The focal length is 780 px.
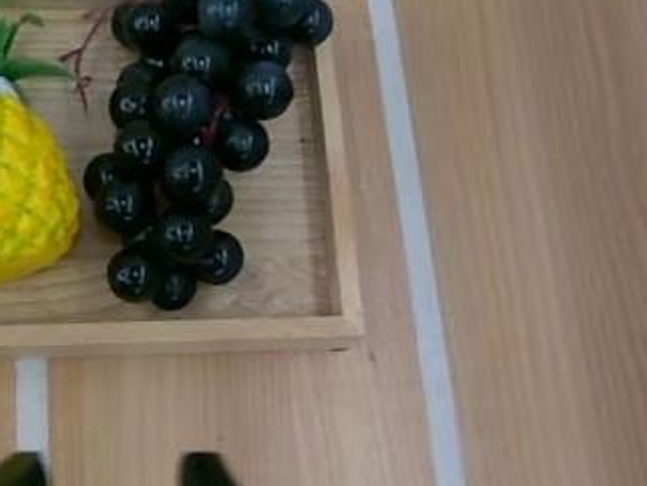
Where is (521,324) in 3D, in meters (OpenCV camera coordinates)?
(0.083, 0.035, 0.349)

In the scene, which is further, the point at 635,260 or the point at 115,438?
the point at 635,260

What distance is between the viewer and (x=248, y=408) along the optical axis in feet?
1.005

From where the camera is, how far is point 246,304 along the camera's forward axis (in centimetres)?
31.0

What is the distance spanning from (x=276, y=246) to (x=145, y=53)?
9.3cm

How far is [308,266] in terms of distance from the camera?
322mm

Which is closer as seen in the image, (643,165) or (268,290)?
(268,290)

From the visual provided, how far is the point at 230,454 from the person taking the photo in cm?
29.9

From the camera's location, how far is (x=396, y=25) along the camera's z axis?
1.246 feet

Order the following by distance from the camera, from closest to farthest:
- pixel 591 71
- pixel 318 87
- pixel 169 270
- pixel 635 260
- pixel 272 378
pixel 169 270, pixel 272 378, pixel 318 87, pixel 635 260, pixel 591 71

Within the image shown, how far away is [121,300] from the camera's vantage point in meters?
0.297

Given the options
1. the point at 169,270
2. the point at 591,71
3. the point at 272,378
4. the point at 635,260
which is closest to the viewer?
the point at 169,270

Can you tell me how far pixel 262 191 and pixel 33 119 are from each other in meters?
0.102

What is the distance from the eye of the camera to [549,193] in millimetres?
373

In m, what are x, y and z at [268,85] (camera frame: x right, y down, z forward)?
(-0.020, -0.056, 0.281)

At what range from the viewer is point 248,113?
286 millimetres

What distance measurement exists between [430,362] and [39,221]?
0.172m

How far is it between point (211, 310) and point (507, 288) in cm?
13.1

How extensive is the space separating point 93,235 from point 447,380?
6.18 inches

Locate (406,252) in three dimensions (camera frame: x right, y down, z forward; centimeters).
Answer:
(3.5, 0.4, 34.5)

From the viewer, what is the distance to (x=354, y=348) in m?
0.326

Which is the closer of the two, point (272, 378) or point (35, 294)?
point (35, 294)

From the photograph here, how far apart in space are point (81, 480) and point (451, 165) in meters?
0.210
